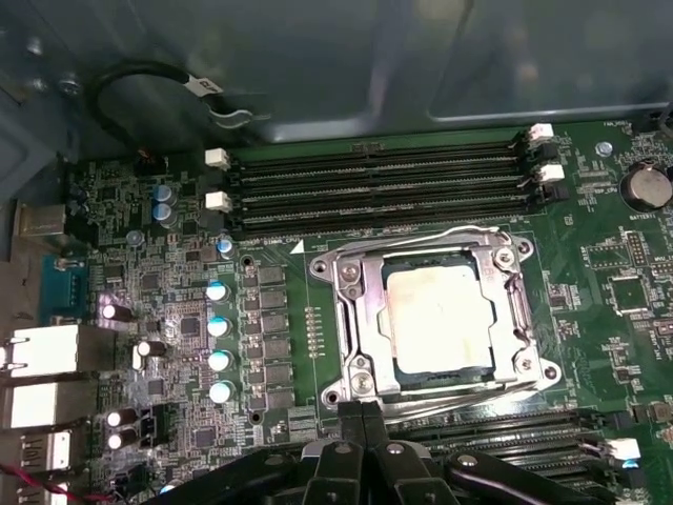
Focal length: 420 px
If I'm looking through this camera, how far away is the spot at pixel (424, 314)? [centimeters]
The camera is 18 centimetres from the spot at pixel (424, 314).
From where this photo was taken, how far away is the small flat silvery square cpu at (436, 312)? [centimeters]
Somewhere near 18 centimetres.
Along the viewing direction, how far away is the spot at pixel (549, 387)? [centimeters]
It's about 18 centimetres away.
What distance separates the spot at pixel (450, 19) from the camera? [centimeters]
14 centimetres.
